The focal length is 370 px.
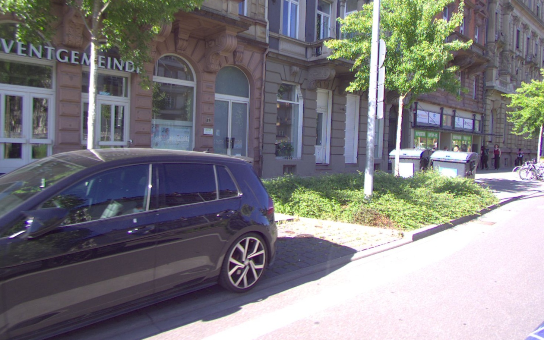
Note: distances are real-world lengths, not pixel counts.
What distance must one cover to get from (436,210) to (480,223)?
128 cm

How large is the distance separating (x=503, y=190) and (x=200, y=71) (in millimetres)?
11905

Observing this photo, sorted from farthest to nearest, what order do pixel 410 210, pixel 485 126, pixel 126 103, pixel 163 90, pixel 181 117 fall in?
1. pixel 485 126
2. pixel 163 90
3. pixel 181 117
4. pixel 126 103
5. pixel 410 210

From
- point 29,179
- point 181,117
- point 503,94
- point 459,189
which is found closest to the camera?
point 29,179

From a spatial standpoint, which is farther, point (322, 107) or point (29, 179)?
point (322, 107)

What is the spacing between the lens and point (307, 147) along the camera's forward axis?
1613 centimetres

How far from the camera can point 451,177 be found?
11.2m

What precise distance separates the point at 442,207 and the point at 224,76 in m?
8.38

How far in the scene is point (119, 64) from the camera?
395 inches

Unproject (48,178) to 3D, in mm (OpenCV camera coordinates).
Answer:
(-1750, 66, 2789)

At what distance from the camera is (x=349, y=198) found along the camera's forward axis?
804 cm

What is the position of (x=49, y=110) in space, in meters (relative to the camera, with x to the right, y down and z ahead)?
(-5.93, -1.51, 9.38)

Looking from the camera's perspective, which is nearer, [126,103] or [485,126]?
[126,103]

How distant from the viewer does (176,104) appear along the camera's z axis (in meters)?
13.8

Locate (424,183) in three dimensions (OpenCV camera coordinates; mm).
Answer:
(3730, 316, 9447)

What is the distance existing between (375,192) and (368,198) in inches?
19.7

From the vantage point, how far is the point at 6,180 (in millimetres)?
3011

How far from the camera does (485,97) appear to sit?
3053cm

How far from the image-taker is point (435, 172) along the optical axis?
12166mm

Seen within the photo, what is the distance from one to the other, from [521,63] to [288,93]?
94.5 feet

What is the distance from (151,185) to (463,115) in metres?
28.6

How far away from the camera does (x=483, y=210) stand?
9696 millimetres

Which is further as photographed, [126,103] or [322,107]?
[322,107]
